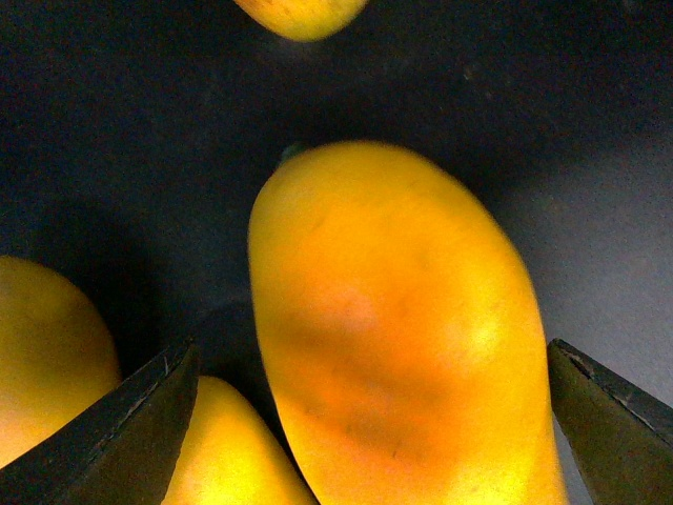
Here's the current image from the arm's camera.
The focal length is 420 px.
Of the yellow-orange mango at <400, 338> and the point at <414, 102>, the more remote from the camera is the point at <414, 102>.
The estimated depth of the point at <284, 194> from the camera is 8.5 cm.
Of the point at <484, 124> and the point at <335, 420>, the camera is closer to the point at <335, 420>.
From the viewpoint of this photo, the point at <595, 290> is 12.0 cm away.
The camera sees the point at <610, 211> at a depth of 11.8 cm.
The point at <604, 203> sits 11.8 cm from the camera.
